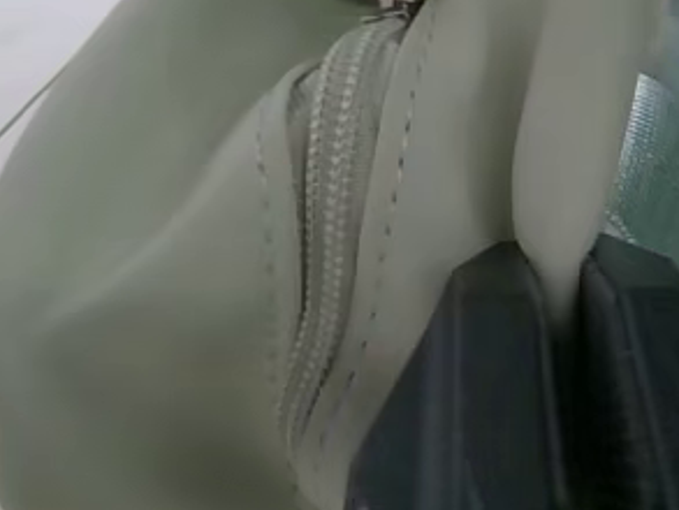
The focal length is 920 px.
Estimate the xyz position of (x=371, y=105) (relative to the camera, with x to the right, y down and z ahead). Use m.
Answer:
(0.004, -0.017, 0.104)

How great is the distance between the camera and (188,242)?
11.7 cm

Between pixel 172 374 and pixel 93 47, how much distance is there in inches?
2.09

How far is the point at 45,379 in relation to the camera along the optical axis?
0.129 metres

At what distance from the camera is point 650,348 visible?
6.8cm

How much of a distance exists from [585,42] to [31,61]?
1.061 ft

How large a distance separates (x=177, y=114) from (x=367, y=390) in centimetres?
5.2

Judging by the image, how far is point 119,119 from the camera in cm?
13.4

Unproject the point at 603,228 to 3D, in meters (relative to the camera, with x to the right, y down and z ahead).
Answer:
(0.026, -0.003, 0.089)

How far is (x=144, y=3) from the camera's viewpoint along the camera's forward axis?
0.141 metres

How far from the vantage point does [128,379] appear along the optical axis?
12.6cm

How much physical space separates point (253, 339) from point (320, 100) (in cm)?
3.0

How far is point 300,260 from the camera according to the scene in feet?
0.353

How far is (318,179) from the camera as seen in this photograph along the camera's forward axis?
0.106m

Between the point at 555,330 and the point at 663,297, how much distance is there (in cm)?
1.5

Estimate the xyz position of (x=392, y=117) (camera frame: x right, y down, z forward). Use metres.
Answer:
(0.006, -0.015, 0.099)

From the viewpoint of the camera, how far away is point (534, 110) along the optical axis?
0.297 ft

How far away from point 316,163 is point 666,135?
4.5 centimetres
